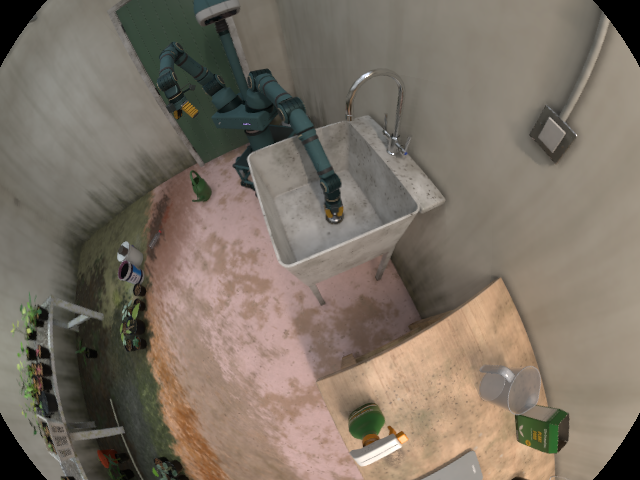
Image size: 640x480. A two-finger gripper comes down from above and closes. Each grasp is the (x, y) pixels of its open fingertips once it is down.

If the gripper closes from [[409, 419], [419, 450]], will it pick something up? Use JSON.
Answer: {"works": false, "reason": "misses"}

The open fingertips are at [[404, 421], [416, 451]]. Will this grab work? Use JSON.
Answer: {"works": false, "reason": "off_balance"}

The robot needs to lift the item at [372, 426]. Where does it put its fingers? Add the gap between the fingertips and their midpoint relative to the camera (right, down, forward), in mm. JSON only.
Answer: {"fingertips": [[350, 439], [367, 467]], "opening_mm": 72, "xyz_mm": [65, 356, 236]}

